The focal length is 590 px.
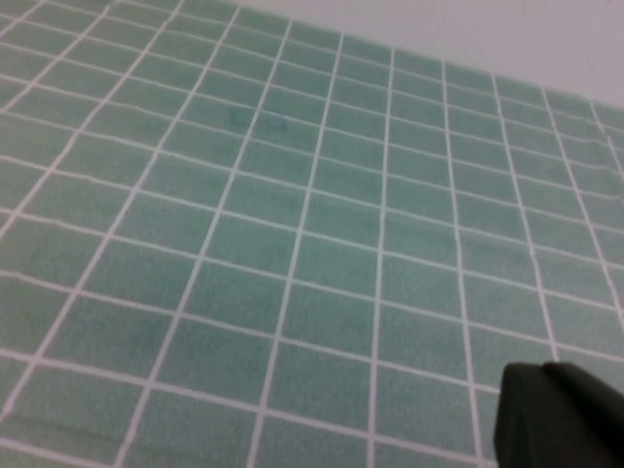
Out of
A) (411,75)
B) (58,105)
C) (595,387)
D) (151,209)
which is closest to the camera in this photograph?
(595,387)

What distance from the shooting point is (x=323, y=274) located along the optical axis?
1.064 feet

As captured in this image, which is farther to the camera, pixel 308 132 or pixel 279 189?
pixel 308 132

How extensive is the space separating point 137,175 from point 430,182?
197 millimetres

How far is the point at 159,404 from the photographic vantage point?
0.249 meters

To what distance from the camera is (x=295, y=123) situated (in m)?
0.431

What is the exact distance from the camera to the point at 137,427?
0.784ft

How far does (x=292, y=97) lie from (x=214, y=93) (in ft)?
0.196

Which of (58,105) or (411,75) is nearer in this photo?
(58,105)

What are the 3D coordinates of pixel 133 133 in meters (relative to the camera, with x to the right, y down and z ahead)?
(-0.109, -0.069, 0.378)

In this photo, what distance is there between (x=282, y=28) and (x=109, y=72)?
0.176 metres

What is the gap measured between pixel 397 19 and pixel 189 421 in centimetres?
42.2

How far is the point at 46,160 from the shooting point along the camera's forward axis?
0.340 m

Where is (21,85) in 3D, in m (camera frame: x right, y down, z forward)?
(-0.187, -0.103, 0.393)

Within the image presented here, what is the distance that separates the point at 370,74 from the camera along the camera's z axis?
1.670 ft

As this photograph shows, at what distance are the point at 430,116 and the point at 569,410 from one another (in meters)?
0.412

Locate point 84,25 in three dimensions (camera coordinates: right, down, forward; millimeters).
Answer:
(-173, -169, 467)

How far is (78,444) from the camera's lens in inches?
9.03

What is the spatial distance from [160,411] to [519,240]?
252 mm

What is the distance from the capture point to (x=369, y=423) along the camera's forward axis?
0.263 meters

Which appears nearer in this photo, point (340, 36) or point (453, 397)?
point (453, 397)

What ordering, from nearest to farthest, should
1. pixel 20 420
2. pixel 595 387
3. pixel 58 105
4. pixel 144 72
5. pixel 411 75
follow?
pixel 595 387 < pixel 20 420 < pixel 58 105 < pixel 144 72 < pixel 411 75

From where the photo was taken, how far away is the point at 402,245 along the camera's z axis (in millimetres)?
356
